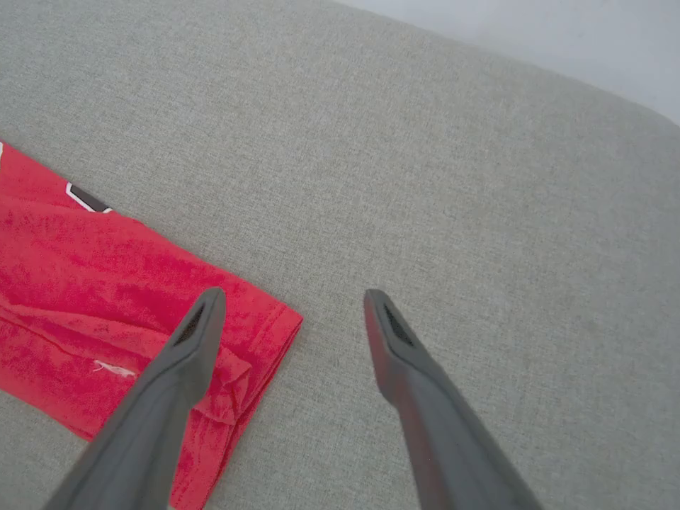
Check if the spot at pixel column 123, row 309 is closer to camera than the spot at pixel column 435, row 440.
Answer:
no
how far is it the spot at pixel column 307, row 273 to the jersey @ column 20, row 283
In mm, please.
Answer:
about 182 mm
The spot at pixel column 659, row 86 vs the spot at pixel column 55, row 200: is the first one nearer the camera?
Answer:
no
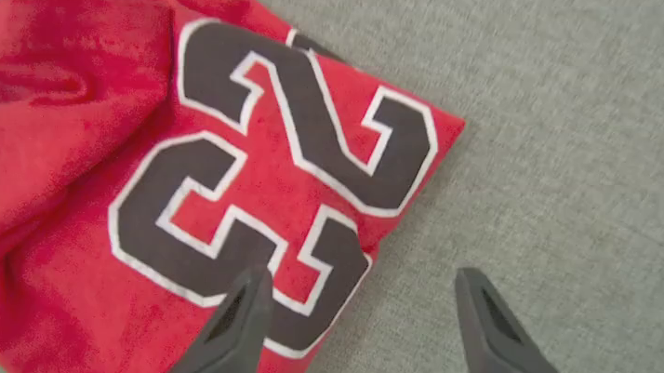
how far is it the spot at pixel column 560, row 58 to the garment @ column 80, row 166
In mm, please.
Answer:
about 154 mm
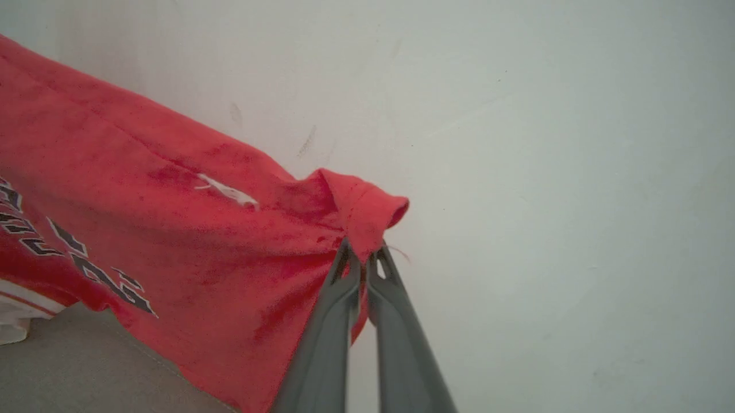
how far is it the spot at pixel column 309, row 28 to the spot at pixel column 238, row 83
In mm, please.
Answer:
about 69 mm
